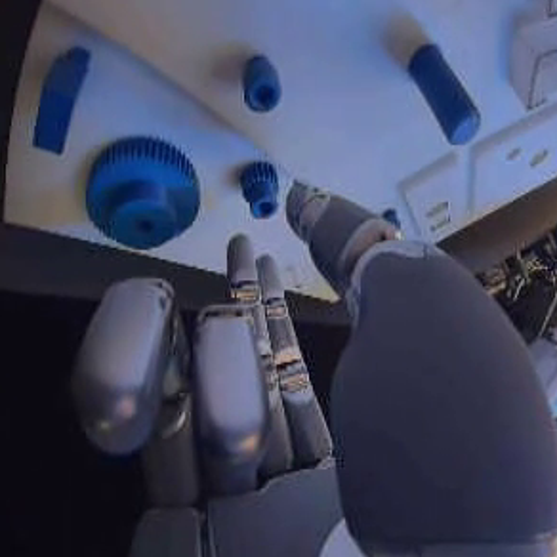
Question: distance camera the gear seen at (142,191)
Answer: 4.6 in.

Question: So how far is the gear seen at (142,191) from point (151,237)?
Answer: 1.1 in.

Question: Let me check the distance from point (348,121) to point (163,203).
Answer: 3.9 in.

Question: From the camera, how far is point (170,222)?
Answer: 5.3 in.

